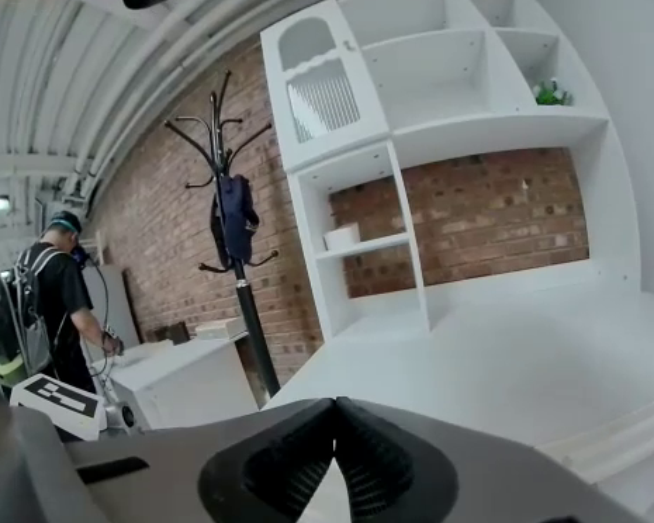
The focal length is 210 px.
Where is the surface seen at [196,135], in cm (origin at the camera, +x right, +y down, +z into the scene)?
(-83.6, -83.6, 119.9)

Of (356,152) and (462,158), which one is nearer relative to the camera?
(356,152)

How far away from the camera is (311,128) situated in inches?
22.52

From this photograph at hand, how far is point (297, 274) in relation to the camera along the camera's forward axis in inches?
38.70

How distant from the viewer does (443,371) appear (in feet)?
1.050

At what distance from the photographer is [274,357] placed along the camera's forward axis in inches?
41.74

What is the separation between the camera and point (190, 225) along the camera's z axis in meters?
1.245

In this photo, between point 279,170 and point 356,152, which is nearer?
point 356,152

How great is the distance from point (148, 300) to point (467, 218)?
7.493ft

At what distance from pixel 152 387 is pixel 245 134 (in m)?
1.237

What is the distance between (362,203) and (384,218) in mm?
110

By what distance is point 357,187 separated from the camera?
852 mm

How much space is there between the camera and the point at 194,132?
120.5cm

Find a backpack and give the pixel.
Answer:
(28,319)

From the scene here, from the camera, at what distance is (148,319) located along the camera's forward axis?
5.154ft

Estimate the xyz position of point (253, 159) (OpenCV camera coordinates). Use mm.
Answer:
(-371, -528, 1041)

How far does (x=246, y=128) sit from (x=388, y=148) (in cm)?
89.4

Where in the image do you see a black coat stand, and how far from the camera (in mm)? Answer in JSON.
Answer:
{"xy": [232, 256], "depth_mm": 669}

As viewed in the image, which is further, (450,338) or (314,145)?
(314,145)
